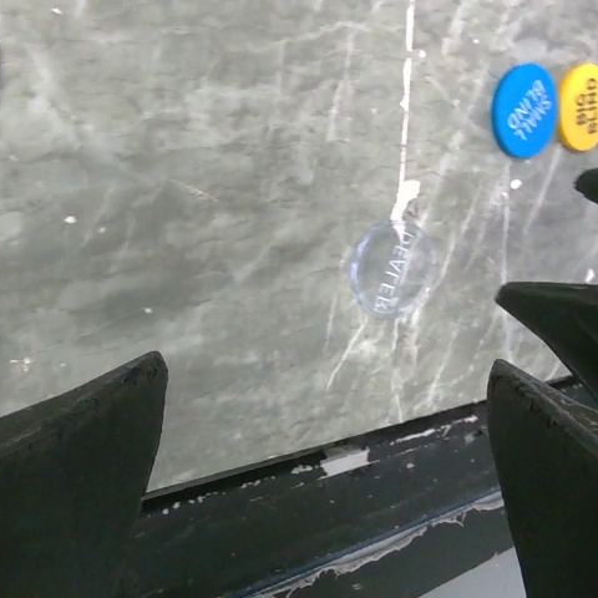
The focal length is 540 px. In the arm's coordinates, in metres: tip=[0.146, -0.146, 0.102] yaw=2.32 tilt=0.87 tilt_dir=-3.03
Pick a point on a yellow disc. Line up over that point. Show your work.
Yellow disc: at (586, 99)
Spot straight below the gripper: (204, 300)
Offset right in the image ≈ 0.236 m
Offset up in the image ≈ 0.098 m
Image right, in the arm's axes = (cos(yaw), sin(yaw)) = (cos(2.32), sin(2.32)) = (-0.681, 0.732)
Image up, in the arm's axes = (-sin(yaw), cos(yaw)) = (-0.732, -0.681)
Move = offset right × image right + offset up × image up = 0.236 × (-0.681, 0.732) + 0.098 × (-0.732, -0.681) = (-0.232, 0.106) m
Target = tip + move = (0.146, -0.146) + (-0.232, 0.106) = (-0.086, -0.040) m
Distance to move = √((-0.232)² + 0.106²) = 0.255 m
Lined up to begin with (within 0.02 m)? 0.255 ≥ 0.02, so no
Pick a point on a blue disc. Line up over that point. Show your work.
Blue disc: at (523, 99)
Spot straight below the gripper: (204, 300)
Offset right in the image ≈ 0.179 m
Offset up in the image ≈ 0.093 m
Image right, in the arm's axes = (cos(yaw), sin(yaw)) = (cos(2.32), sin(2.32)) = (-0.681, 0.732)
Image up, in the arm's axes = (-sin(yaw), cos(yaw)) = (-0.732, -0.681)
Move = offset right × image right + offset up × image up = 0.179 × (-0.681, 0.732) + 0.093 × (-0.732, -0.681) = (-0.190, 0.068) m
Target = tip + move = (0.146, -0.146) + (-0.190, 0.068) = (-0.044, -0.078) m
Distance to move = √((-0.190)² + 0.068²) = 0.202 m
Lined up to begin with (within 0.02 m)? 0.202 ≥ 0.02, so no
